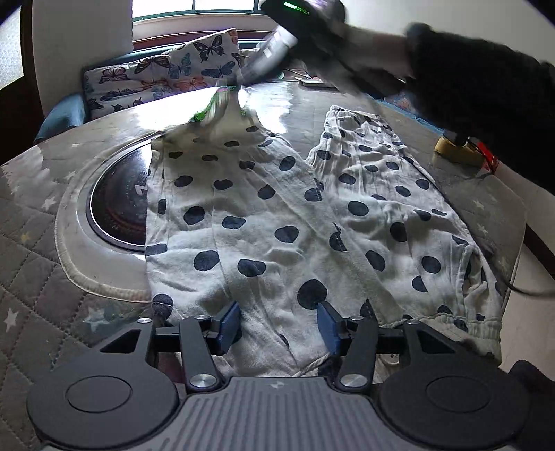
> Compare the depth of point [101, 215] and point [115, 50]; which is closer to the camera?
point [101, 215]
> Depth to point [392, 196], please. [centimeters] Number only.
26.4
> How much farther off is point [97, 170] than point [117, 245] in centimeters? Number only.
6.9
